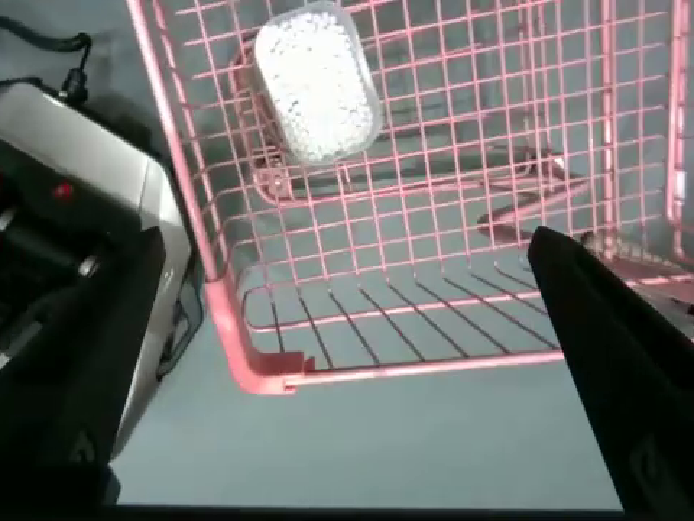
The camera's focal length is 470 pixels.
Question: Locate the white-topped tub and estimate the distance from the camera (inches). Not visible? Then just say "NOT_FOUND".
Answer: (313, 84), 11.9 inches

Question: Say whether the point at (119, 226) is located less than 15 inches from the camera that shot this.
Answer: no

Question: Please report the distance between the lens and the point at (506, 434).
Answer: approximately 44.7 inches

